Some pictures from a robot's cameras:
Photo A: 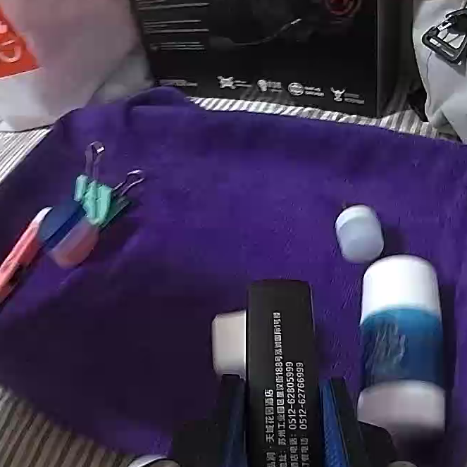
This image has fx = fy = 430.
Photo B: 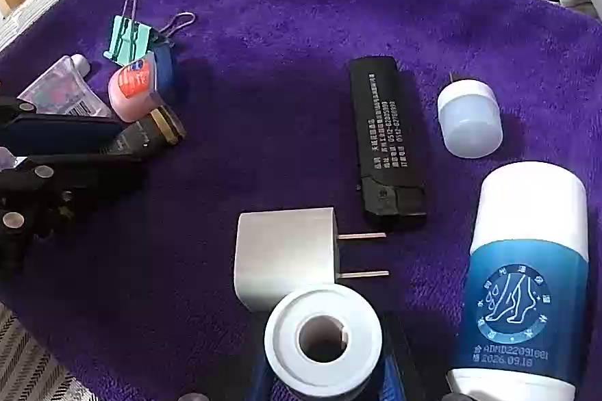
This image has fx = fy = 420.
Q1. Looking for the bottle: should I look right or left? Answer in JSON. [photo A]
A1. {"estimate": "right"}

